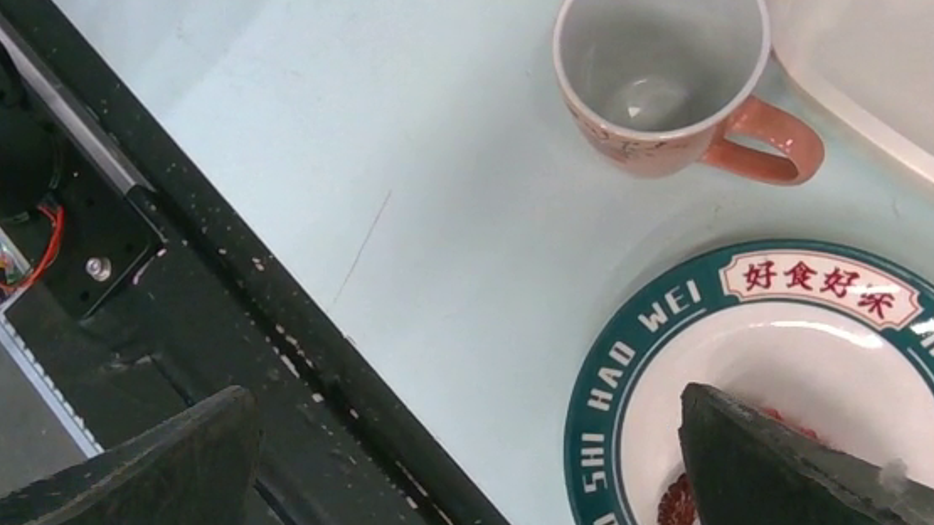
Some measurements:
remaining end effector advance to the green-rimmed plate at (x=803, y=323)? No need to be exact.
13 cm.

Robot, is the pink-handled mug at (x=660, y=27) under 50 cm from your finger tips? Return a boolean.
True

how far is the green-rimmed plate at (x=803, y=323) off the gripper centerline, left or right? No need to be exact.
16 cm right.

